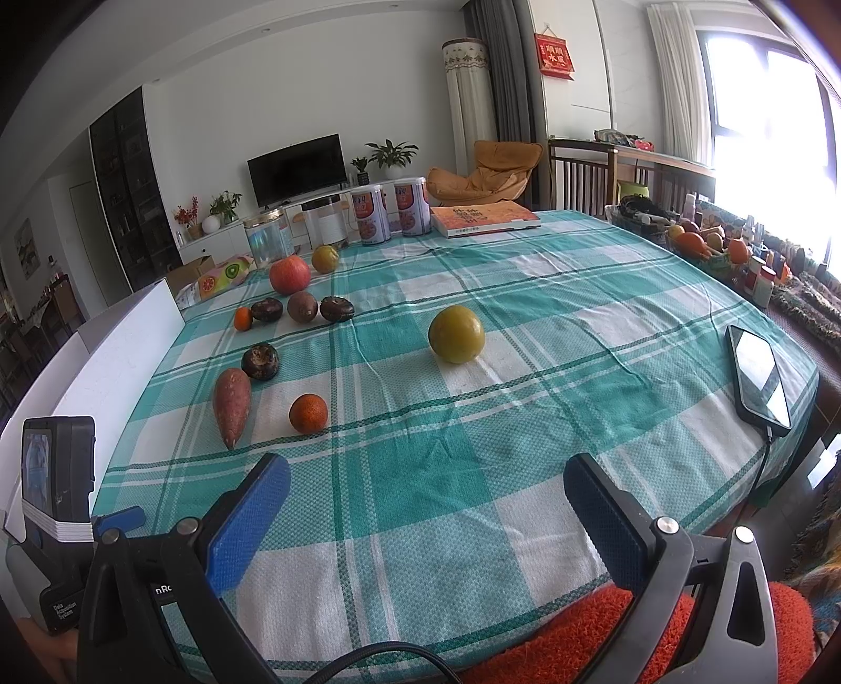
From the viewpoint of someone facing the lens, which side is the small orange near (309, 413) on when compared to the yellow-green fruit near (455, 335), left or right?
Right.
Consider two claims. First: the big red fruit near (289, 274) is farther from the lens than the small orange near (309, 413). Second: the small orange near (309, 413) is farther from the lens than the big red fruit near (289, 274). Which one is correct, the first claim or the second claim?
The first claim.
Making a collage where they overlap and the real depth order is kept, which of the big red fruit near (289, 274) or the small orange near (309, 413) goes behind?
The big red fruit.
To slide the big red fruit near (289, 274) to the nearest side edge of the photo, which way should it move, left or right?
Left.
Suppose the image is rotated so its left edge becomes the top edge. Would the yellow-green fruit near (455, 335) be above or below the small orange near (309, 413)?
Below.
